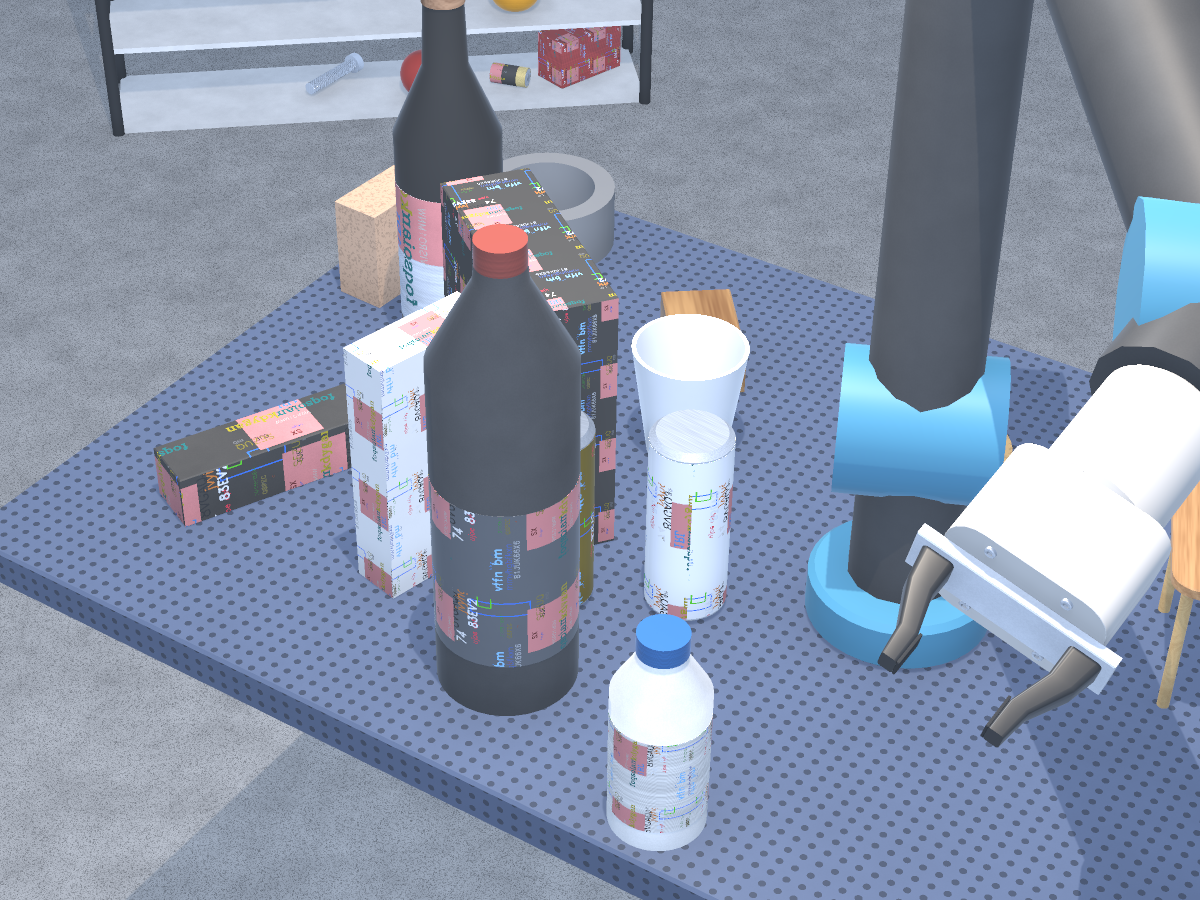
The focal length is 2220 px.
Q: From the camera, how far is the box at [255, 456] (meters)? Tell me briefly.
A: It's 1.48 m away.
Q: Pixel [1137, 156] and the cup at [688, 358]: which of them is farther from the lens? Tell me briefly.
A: The cup at [688, 358] sits farther back.
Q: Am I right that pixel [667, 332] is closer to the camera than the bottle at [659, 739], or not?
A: no
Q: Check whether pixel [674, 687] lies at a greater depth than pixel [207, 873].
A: no
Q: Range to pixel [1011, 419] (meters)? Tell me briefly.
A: I'd estimate 1.59 m.
